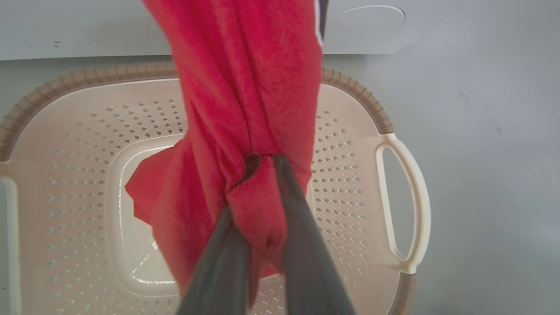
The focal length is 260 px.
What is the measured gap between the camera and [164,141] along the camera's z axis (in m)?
0.297

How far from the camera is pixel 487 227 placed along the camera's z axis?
0.439 m

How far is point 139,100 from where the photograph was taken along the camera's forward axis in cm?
20.9

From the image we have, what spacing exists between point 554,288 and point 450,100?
1.305ft

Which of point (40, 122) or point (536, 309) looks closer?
point (40, 122)

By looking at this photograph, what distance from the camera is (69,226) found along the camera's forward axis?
0.716ft

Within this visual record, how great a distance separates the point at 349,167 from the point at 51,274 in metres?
0.275

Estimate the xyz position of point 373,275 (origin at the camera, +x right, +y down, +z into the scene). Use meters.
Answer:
(0.085, 0.107, 0.240)

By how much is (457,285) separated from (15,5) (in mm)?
628

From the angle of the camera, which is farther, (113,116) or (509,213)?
(509,213)

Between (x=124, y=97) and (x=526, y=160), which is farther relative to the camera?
(x=526, y=160)

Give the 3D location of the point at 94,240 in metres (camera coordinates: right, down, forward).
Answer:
(-0.188, 0.084, 0.253)

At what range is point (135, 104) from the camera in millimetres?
212

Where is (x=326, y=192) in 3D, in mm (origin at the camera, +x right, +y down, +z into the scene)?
(55, 42, 310)

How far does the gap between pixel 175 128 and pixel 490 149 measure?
52.0cm

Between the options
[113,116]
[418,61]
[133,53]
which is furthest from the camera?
[418,61]

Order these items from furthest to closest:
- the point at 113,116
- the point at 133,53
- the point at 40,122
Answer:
1. the point at 133,53
2. the point at 113,116
3. the point at 40,122

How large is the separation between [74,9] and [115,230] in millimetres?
225

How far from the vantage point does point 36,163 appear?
17.6cm

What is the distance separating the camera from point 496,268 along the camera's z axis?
43.6 centimetres

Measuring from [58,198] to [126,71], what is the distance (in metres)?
0.124

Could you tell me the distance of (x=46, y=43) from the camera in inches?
9.16

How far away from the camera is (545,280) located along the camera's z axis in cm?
46.0
